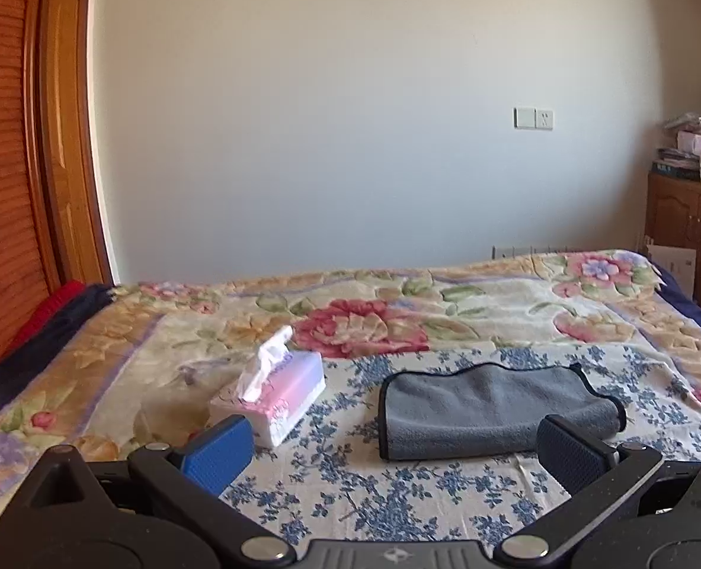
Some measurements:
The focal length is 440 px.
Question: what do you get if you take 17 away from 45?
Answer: 28

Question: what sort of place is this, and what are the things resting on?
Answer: it looks like a bedroom, with things resting on a bed with flowery covers.

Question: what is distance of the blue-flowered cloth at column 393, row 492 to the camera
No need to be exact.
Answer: 41 centimeters

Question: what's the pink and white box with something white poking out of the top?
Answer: it's a box of tissues.

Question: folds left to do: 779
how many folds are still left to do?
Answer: 779 folds

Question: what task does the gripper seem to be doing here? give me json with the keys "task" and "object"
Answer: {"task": "folding", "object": "grey towel with black edging"}

